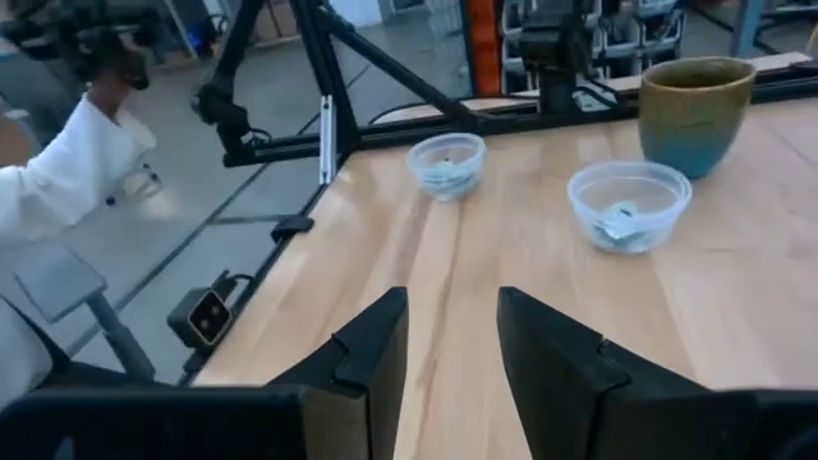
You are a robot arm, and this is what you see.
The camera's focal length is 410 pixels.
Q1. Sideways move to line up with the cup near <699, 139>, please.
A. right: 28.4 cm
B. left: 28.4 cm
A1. A

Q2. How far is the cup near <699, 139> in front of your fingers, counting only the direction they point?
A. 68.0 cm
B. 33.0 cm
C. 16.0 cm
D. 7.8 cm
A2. B

